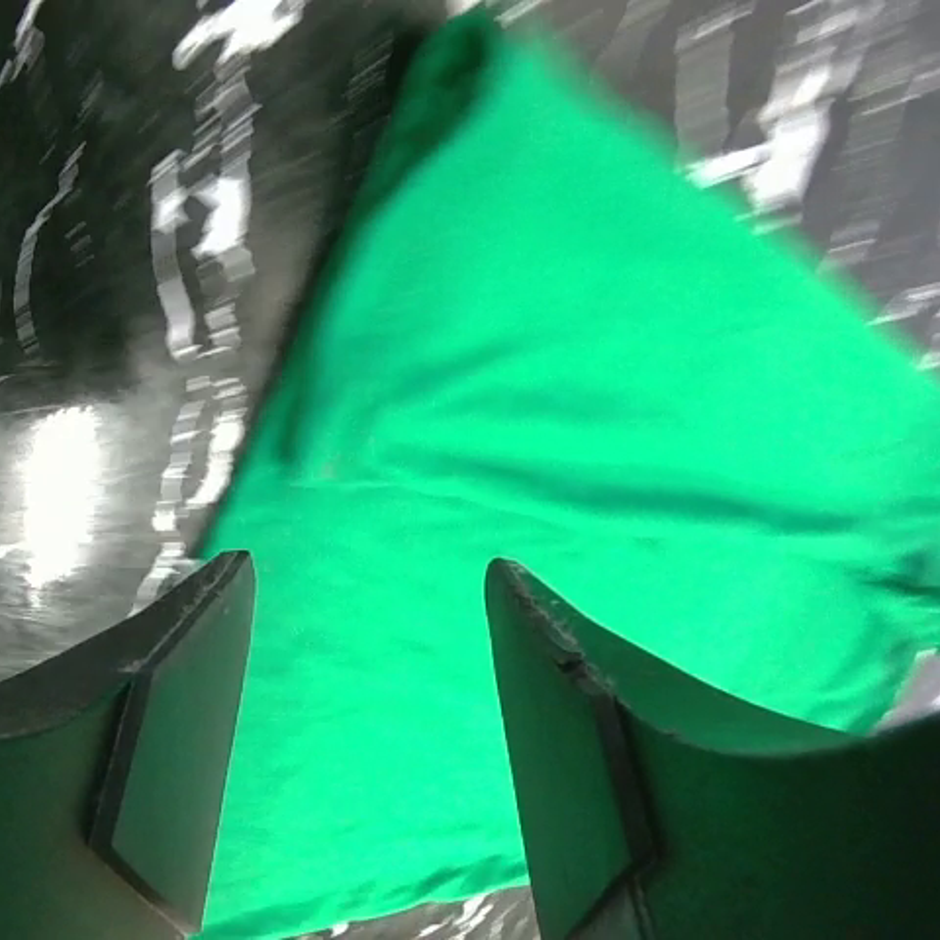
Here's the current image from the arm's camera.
**From fingertips to the green cloth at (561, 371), what's the distance?
(a) 5.0 inches
(b) 2.8 inches
(c) 1.6 inches**
a

